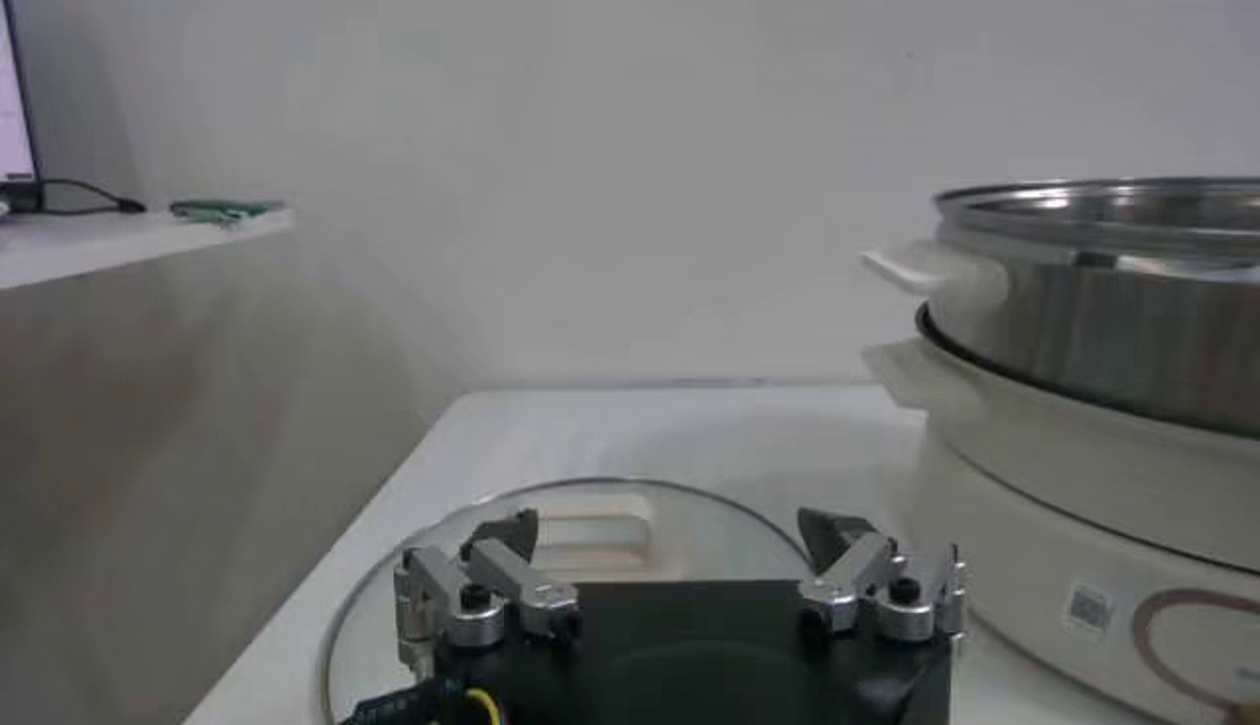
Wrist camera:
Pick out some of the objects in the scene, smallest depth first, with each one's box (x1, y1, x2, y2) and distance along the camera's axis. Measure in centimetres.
1. stainless steel steamer pot: [864, 177, 1260, 437], 23.7 cm
2. white electric cooker: [864, 329, 1260, 725], 26.4 cm
3. glass pot lid: [323, 479, 809, 723], 35.7 cm
4. white electric cooker: [187, 386, 1150, 725], 55.6 cm

